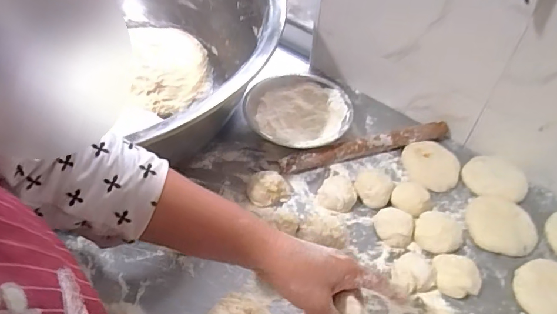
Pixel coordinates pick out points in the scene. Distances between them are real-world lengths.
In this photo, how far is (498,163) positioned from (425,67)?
193mm

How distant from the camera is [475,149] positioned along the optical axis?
0.712 m

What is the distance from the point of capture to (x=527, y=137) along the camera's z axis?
2.133 feet

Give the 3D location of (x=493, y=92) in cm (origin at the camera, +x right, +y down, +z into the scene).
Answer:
(32.2, -9.6, 64.0)

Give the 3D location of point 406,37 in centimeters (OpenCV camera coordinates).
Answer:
(20.6, -19.3, 69.0)

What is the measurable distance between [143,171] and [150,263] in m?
0.246

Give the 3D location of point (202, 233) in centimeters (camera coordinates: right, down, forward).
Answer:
(-6.5, 6.6, 36.6)

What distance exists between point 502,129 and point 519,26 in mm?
168

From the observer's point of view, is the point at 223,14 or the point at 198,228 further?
the point at 223,14

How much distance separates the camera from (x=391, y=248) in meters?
0.592

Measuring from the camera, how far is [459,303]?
0.541 metres

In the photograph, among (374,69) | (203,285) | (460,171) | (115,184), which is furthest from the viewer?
(374,69)

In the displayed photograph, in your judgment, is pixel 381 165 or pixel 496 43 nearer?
pixel 496 43

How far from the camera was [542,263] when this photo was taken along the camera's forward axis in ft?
1.870

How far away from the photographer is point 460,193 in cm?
65.9

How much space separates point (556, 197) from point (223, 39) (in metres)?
0.645

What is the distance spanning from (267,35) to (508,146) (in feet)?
1.372

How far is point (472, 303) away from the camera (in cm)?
54.1

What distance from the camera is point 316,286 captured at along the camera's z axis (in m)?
0.361

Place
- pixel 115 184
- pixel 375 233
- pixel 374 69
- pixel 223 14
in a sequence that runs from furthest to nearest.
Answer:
1. pixel 223 14
2. pixel 374 69
3. pixel 375 233
4. pixel 115 184

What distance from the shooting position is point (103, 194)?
0.346 m

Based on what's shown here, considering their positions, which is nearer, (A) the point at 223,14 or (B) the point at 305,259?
(B) the point at 305,259

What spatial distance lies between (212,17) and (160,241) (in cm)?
59.7
